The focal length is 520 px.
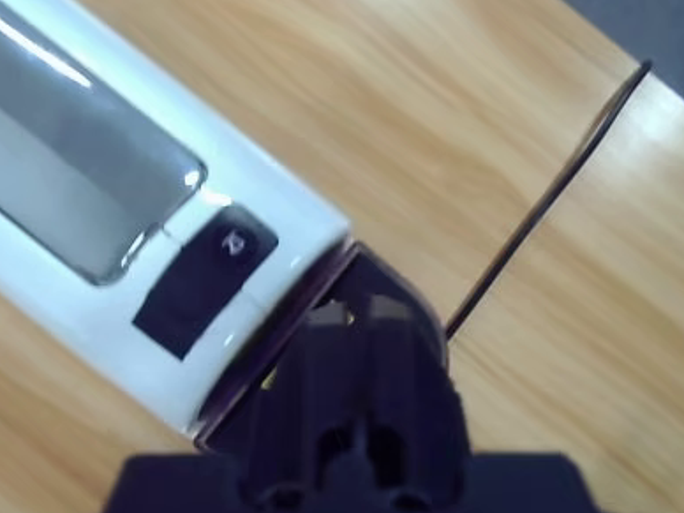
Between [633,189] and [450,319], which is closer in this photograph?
[450,319]

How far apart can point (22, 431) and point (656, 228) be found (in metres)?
0.49

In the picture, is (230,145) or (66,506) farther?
(66,506)

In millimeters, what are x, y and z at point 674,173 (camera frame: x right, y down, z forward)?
(263, -65, 424)

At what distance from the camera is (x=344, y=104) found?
16.43 inches

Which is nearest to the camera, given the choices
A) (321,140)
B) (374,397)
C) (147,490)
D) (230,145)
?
(147,490)

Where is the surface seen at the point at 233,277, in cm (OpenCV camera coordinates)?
(-3.2, 0.6, 15.7)

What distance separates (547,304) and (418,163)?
144 mm

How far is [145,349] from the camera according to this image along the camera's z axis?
0.508 feet

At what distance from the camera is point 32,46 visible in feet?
0.57

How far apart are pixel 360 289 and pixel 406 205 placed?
20.6 centimetres

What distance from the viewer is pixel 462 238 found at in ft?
1.31

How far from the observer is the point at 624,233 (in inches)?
16.13

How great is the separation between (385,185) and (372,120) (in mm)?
52

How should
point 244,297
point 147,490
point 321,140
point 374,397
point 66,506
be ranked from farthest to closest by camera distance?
point 321,140 > point 66,506 > point 244,297 > point 374,397 > point 147,490

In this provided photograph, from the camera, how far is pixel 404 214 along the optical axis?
39.9 cm

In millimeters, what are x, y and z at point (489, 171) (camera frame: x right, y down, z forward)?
(113, -64, 413)

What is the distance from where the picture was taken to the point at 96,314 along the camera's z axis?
0.16m

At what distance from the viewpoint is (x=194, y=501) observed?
51 mm

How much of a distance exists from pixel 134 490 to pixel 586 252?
40.9 cm

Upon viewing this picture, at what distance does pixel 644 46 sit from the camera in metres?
1.35

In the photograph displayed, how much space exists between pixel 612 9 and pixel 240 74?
1288 millimetres

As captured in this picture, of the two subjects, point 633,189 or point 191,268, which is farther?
point 633,189
